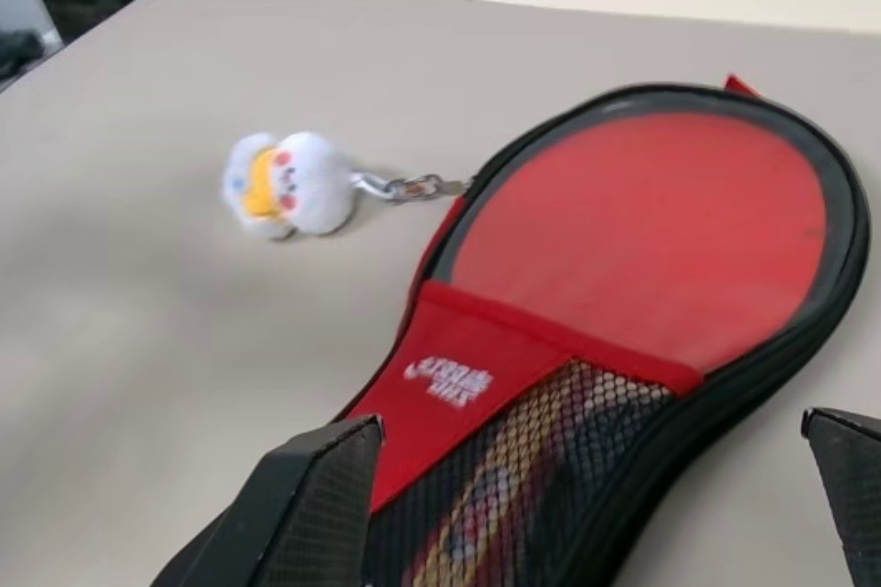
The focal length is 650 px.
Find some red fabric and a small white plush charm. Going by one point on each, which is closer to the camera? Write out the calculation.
Red fabric: pixel (470, 354), depth: about 24.7 cm
Small white plush charm: pixel (289, 184), depth: about 31.6 cm
Depths: 24.7 < 31.6
Answer: red fabric
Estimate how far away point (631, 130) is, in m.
0.319
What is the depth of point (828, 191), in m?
0.270
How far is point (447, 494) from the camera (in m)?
0.215
